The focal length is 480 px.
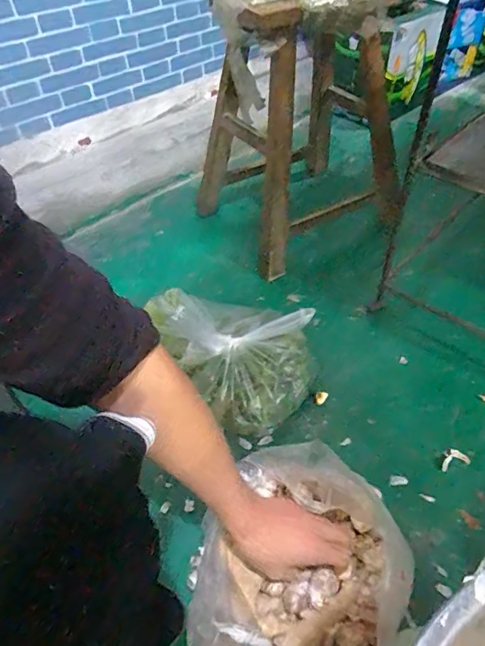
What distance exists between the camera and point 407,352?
806 mm

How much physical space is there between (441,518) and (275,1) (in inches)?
30.17

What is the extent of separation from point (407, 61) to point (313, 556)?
1353 mm

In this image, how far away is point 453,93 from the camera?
161.3 cm

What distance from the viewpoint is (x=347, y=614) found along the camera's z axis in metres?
0.51

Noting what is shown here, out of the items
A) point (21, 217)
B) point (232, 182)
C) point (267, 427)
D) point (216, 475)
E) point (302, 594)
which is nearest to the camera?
point (21, 217)

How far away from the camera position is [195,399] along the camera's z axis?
417 millimetres

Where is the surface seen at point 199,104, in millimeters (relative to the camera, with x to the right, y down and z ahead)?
(-117, -599, 1305)

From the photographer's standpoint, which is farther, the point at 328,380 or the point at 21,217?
the point at 328,380

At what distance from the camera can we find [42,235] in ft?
1.01

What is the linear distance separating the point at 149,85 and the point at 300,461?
106.0 cm

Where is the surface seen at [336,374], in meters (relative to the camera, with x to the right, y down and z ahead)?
(0.152, 0.083, 0.779)

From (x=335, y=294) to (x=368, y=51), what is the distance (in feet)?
1.45

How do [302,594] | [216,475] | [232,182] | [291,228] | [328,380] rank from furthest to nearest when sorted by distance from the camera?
1. [232,182]
2. [291,228]
3. [328,380]
4. [302,594]
5. [216,475]

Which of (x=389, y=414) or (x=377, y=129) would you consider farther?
(x=377, y=129)

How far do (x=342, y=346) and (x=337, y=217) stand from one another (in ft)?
1.05

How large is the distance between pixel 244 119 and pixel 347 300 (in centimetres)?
38.4

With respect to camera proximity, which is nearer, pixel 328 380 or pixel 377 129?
pixel 328 380

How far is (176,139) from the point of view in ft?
3.98

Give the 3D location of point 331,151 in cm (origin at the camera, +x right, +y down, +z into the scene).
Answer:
(21.6, -41.4, 114.3)

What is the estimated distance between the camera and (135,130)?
118.2 centimetres

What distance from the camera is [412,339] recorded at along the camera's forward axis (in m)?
0.82

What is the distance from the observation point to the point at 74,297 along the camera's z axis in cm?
33.3
